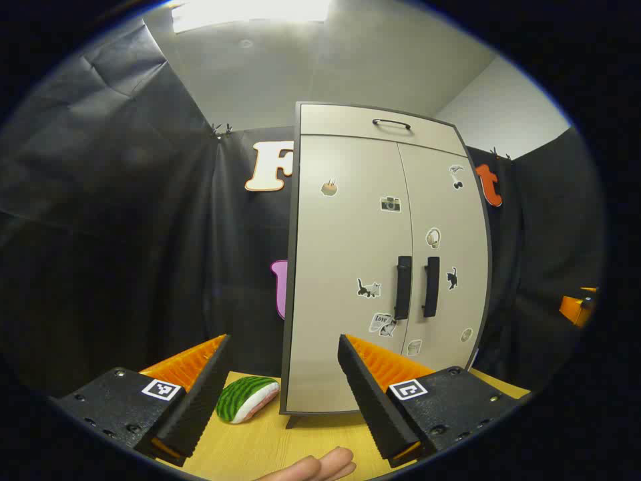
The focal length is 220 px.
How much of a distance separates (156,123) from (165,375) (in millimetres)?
716

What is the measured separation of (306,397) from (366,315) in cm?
26.8

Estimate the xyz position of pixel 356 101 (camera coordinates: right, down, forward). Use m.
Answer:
(0.449, -1.623, 1.754)

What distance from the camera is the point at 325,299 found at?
41.0 centimetres

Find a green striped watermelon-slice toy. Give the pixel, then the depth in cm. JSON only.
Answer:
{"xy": [245, 398], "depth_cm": 41.6}

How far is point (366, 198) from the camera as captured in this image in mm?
453

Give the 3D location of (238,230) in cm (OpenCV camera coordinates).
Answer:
(-35.3, -5.2, 87.6)

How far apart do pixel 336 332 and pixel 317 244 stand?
0.684ft

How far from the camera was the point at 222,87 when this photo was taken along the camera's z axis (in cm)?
137.4

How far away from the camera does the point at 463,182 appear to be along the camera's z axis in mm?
490

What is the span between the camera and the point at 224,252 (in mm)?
855

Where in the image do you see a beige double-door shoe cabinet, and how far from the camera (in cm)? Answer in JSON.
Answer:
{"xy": [380, 261], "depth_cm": 43.1}

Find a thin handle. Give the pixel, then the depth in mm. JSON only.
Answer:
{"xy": [392, 123], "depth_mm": 507}

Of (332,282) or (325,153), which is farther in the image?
(325,153)

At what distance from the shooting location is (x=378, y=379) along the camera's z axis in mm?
83

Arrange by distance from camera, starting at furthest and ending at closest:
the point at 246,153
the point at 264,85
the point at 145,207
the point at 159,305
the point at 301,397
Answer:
1. the point at 264,85
2. the point at 246,153
3. the point at 159,305
4. the point at 145,207
5. the point at 301,397

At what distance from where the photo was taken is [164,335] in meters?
0.502

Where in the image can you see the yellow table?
(272, 440)

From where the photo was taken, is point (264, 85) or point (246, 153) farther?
point (264, 85)

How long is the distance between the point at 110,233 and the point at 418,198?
730mm

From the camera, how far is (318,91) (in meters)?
1.609
